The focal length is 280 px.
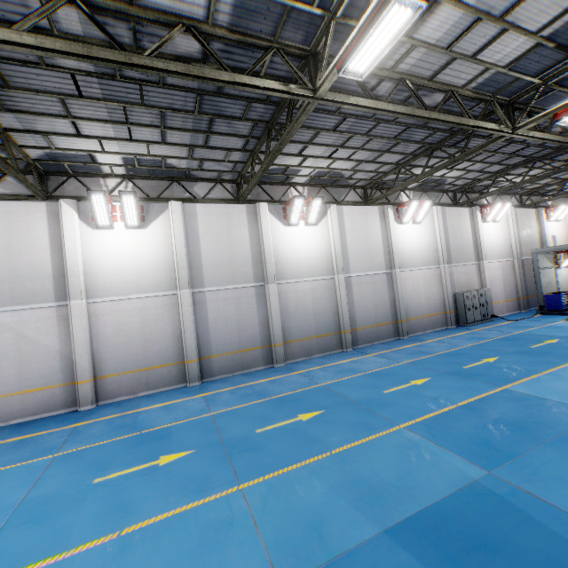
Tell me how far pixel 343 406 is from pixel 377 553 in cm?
465

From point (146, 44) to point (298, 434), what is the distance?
955 centimetres

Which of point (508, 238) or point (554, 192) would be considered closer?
point (508, 238)

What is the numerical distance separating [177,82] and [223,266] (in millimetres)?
7365

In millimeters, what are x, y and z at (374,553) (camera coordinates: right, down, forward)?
(1198, 3583, 3777)

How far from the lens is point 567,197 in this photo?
2512 centimetres

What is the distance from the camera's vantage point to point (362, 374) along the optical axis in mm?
11188

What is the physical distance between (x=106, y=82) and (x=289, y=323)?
1107cm

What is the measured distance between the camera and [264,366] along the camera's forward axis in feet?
44.7

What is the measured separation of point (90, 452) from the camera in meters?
7.39

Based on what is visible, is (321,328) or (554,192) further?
(554,192)

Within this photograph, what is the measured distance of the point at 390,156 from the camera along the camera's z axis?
13047mm

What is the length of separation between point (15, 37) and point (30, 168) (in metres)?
6.65

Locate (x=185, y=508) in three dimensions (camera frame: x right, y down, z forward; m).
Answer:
(-1.74, 3.94, 5.00)

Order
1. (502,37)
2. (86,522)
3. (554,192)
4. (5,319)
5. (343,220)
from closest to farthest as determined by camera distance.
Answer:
(86,522) < (502,37) < (5,319) < (343,220) < (554,192)

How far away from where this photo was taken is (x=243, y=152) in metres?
11.0

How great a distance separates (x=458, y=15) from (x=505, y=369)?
10392 millimetres

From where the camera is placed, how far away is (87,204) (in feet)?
37.0

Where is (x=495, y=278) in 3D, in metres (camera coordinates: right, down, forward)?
(15.38, -0.42, 20.64)

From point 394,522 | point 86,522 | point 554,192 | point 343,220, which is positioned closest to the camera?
point 394,522

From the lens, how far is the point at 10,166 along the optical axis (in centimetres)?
833

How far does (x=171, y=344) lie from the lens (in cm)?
1212

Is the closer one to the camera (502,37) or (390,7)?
(390,7)
